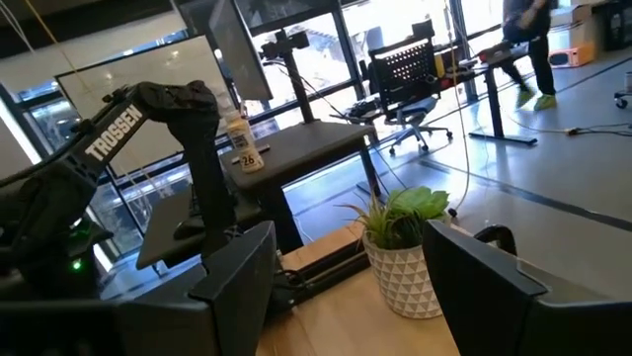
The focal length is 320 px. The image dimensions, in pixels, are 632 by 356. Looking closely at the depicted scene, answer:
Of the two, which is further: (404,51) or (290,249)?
(404,51)

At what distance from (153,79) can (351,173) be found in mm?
2200

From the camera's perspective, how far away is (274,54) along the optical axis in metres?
1.209

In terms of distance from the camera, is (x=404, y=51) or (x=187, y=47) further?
(x=187, y=47)

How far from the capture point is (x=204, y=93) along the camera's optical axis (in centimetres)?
52.5

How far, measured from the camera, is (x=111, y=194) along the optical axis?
3212 millimetres

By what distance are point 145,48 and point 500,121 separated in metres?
3.579

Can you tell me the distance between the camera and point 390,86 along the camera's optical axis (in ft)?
7.504

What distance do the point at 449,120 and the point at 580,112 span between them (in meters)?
1.248

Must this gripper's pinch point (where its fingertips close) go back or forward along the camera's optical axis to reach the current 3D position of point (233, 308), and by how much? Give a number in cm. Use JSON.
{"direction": "back", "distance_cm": 4.0}

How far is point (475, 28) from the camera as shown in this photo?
12.974 ft

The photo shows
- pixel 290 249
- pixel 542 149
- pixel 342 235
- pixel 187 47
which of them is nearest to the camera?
pixel 342 235

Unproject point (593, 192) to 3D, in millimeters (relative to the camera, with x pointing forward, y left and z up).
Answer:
(2006, -1728, -89)

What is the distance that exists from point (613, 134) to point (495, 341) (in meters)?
3.461

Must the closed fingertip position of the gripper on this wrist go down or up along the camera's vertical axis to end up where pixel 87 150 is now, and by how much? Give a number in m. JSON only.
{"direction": "up", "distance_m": 0.048}

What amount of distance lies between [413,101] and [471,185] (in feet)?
2.813

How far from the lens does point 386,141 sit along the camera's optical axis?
3942 millimetres

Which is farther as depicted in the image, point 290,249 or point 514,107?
point 514,107

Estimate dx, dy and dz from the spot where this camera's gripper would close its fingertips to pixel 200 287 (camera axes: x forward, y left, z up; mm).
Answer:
(-46, 35, -3)

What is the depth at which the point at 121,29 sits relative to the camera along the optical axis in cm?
319.1

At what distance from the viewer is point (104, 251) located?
10.818 ft

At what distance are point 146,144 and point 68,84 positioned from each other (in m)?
0.874

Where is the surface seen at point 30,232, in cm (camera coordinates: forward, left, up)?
(29.1, 26.8, -5.0)

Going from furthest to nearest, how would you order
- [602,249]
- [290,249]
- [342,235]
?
[602,249], [290,249], [342,235]

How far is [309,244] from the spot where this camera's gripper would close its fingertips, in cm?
66.8

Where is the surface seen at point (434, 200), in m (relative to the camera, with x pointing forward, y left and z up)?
(0.473, -0.167, -0.032)

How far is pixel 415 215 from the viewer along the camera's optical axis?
1.473 ft
